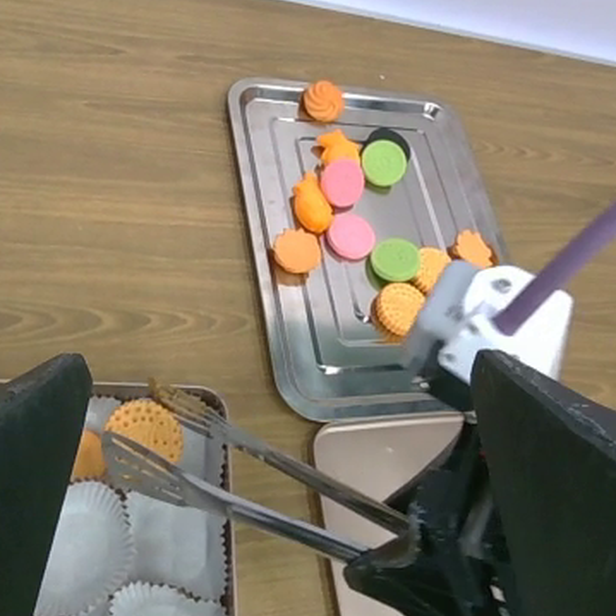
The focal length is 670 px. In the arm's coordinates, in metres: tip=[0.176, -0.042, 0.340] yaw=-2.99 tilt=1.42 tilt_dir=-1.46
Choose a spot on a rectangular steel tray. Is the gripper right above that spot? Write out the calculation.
Rectangular steel tray: at (335, 368)
Going straight down, the gripper lands at: (139, 565)
Error right in the picture ≈ 0.138 m
Error up in the picture ≈ 0.155 m
Picture right, in the arm's axes = (cos(yaw), sin(yaw)) = (cos(-2.99), sin(-2.99)) = (-0.989, -0.151)
Picture up, in the arm's axes = (-sin(yaw), cos(yaw)) = (0.151, -0.989)
Move = error right × picture right + error up × picture up = 0.138 × (-0.989, -0.151) + 0.155 × (0.151, -0.989) = (-0.113, -0.174) m
New position = tip + move = (0.176, -0.042) + (-0.113, -0.174) = (0.063, -0.216) m
Length of the move = √((-0.113)² + (-0.174)²) = 0.207 m
Lined up (within 0.02 m)? 0.207 ≥ 0.02, so no
